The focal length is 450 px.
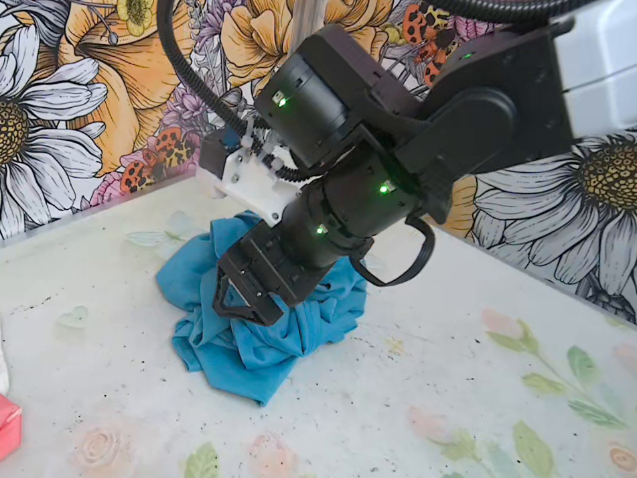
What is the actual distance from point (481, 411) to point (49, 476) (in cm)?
40.7

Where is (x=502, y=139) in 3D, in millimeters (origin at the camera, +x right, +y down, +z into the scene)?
(85, -45, 257)

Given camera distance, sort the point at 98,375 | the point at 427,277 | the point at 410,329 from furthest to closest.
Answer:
the point at 427,277 → the point at 410,329 → the point at 98,375

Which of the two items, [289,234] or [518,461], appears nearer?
[289,234]

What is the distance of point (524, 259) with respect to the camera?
0.782 metres

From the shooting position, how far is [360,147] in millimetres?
308

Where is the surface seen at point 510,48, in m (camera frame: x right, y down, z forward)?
(0.084, -0.082, 0.245)

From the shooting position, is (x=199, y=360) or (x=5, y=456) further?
(x=199, y=360)

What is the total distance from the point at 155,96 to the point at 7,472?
52.5 cm

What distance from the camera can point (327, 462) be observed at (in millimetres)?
403

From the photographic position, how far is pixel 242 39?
766mm

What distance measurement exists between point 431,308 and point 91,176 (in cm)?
50.2

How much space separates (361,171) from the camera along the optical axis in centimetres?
30.8

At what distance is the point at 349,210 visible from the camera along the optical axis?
12.59 inches

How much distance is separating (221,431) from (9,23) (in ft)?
1.596

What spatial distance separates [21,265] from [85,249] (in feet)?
0.274

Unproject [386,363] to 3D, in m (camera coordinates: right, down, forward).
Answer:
(0.065, 0.124, 0.510)

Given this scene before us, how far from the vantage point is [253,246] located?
13.92 inches

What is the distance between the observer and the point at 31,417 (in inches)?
13.99

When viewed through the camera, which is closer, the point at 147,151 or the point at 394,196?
the point at 394,196

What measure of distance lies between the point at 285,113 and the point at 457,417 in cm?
33.2

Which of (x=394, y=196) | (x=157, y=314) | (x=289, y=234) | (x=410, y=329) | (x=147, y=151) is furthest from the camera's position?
(x=147, y=151)

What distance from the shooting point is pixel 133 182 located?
70.0 centimetres
